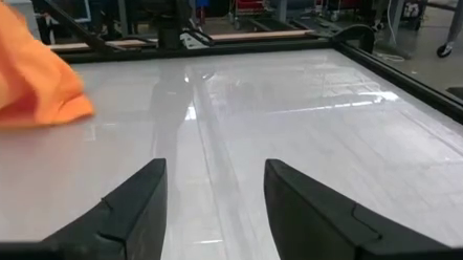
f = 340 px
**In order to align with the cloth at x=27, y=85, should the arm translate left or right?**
left

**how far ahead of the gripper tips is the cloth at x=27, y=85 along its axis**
32.7 cm

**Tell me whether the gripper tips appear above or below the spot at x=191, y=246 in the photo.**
above

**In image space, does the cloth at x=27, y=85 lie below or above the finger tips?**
above

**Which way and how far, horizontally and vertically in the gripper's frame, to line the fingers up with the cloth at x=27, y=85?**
left by 21.7 cm and down by 6.6 cm

